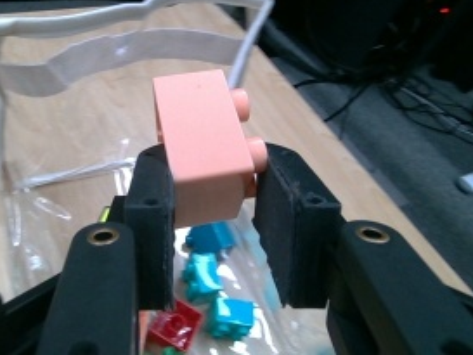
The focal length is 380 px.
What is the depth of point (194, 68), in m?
0.516
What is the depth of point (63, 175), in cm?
36.2
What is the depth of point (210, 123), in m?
0.096
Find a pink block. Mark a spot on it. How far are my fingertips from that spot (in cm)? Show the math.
Where the fingertips would meet: at (214, 176), depth ~ 11.2 cm
Pink block: at (217, 160), depth ~ 9.2 cm
Ahead = object depth - fingertip depth = 9.2 - 11.2 = -2.0 cm
Right of the fingertips ~ -0.1 cm
Down from the fingertips ~ -0.5 cm
Total distance = sqrt(ahead**2 + right**2 + down**2) = sqrt((-2.0)**2 + (-0.1)**2 + (-0.5)**2) = 2.1 cm
